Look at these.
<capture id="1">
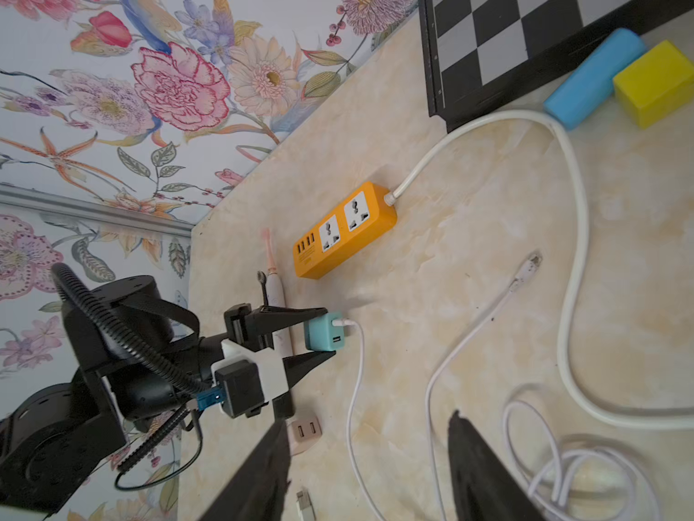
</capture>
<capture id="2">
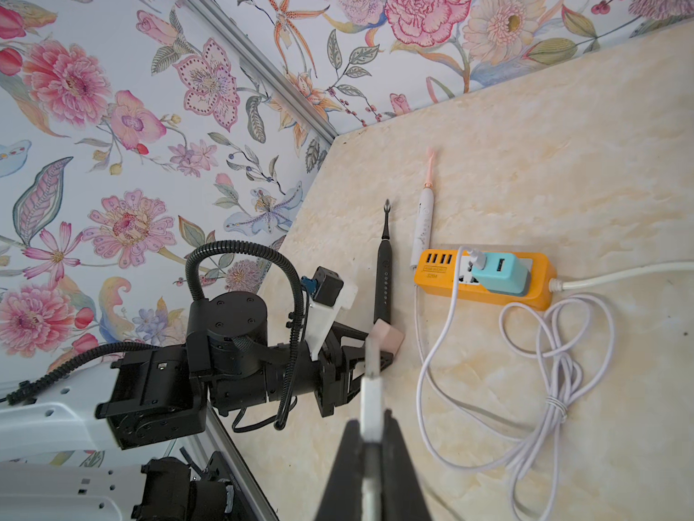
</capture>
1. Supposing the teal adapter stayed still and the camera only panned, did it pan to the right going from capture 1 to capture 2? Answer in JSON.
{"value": "no"}
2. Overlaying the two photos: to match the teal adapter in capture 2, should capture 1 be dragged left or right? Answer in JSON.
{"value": "right"}
